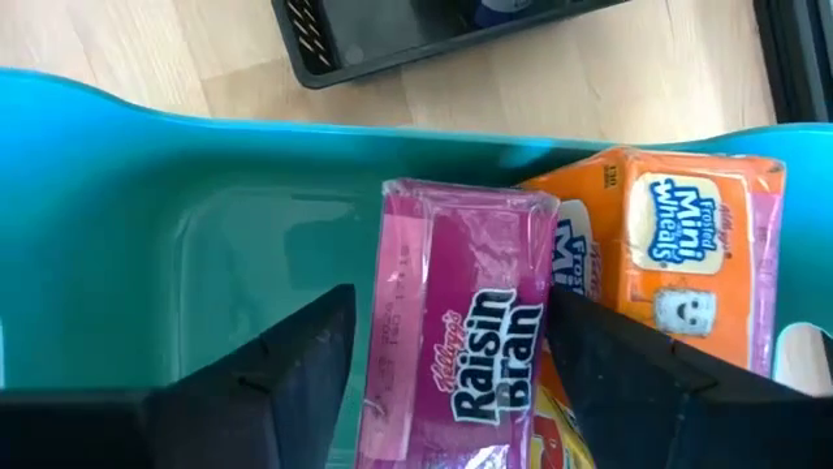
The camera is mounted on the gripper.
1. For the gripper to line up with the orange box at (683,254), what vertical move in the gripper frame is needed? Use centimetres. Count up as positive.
1.8
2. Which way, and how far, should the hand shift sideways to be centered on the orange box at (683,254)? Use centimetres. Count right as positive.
5.0
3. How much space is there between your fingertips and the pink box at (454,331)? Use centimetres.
1.6
